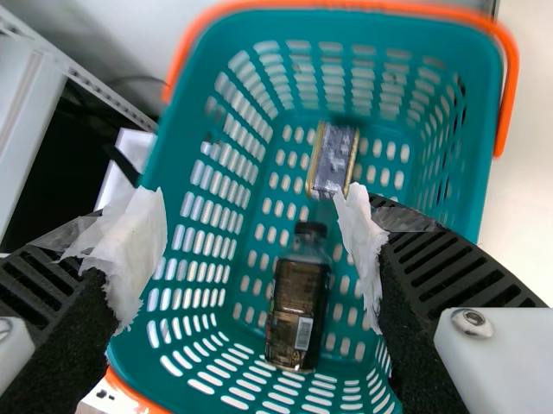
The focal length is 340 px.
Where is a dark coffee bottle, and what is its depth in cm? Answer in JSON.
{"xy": [297, 303], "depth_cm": 36.7}
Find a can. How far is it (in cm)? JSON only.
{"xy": [332, 159], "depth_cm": 41.8}
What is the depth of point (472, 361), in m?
0.060
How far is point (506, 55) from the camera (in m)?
0.253
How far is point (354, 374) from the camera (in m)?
0.385
